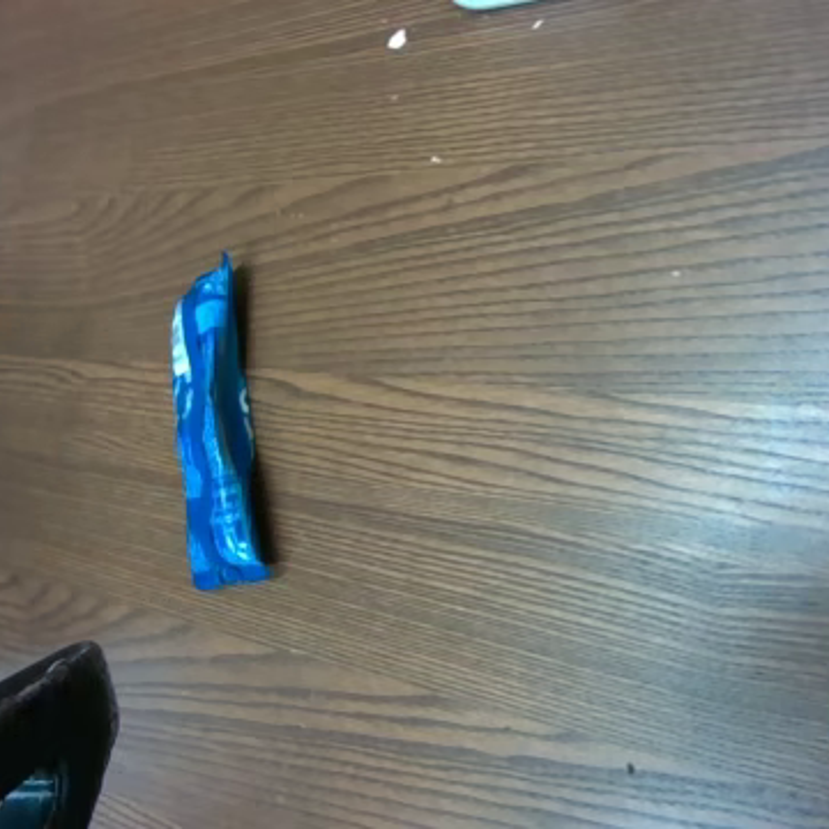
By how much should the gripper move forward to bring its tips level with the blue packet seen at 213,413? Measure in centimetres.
Approx. 32.1 centimetres.
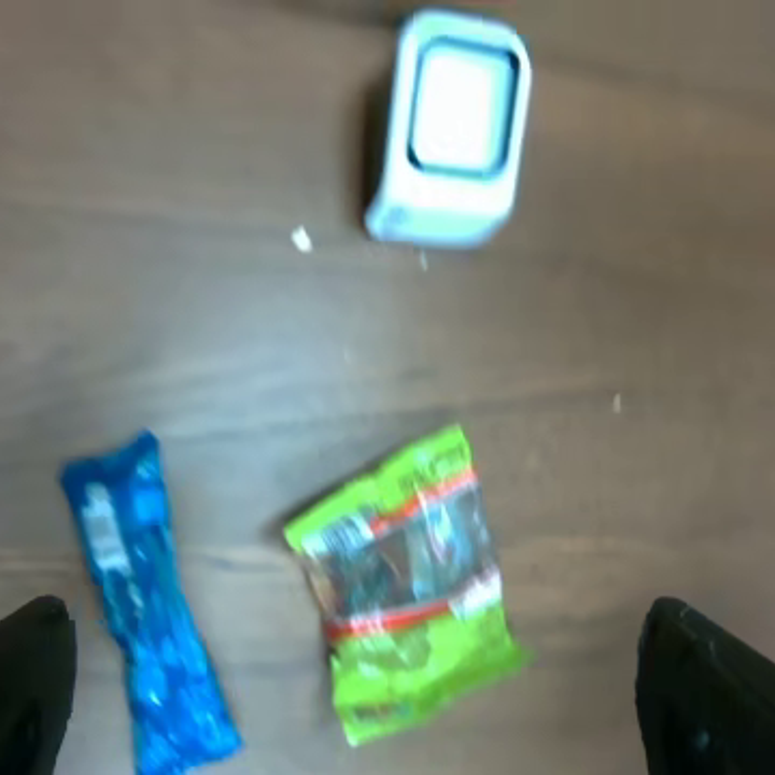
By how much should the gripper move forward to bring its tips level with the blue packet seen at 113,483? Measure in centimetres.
Approx. 26.7 centimetres.
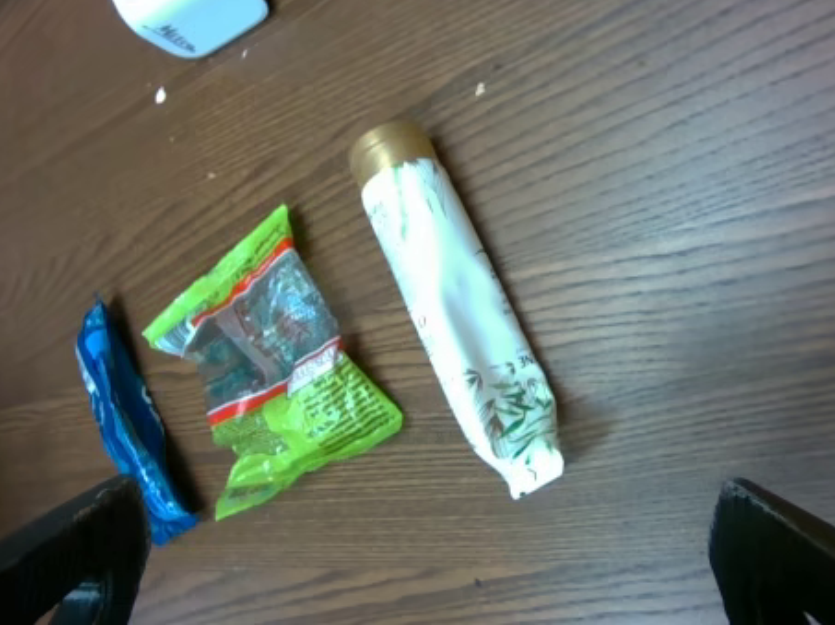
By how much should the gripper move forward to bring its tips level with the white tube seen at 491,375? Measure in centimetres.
Approx. 18.4 centimetres.
